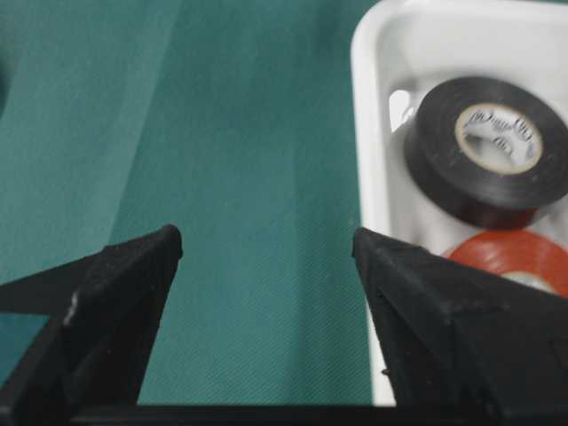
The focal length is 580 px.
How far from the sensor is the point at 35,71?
0.26m

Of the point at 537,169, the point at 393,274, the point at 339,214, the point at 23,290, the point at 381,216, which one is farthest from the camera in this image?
the point at 339,214

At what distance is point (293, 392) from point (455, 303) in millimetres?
149

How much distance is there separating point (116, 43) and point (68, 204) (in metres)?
0.08

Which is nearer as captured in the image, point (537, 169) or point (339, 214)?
point (537, 169)

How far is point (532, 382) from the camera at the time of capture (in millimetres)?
78

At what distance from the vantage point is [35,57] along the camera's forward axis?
0.26 m

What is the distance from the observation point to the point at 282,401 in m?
0.23

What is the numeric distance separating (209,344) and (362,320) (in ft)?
0.21

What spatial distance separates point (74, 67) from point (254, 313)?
0.14 meters

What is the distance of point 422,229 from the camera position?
0.26 meters

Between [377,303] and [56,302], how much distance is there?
0.239ft

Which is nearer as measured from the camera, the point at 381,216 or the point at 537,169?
the point at 381,216

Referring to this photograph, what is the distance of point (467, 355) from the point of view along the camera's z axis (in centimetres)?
8.7

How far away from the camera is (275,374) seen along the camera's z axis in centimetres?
23.2

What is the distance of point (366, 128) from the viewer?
222 millimetres

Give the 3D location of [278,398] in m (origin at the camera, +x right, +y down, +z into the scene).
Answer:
(-0.001, 0.071, 0.230)

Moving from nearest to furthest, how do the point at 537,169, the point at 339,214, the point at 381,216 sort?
the point at 381,216 < the point at 537,169 < the point at 339,214

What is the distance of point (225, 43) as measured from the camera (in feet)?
0.89

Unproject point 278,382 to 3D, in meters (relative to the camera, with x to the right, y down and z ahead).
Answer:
(-0.001, 0.064, 0.232)

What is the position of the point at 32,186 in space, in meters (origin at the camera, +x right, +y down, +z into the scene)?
(-0.103, -0.015, 0.241)
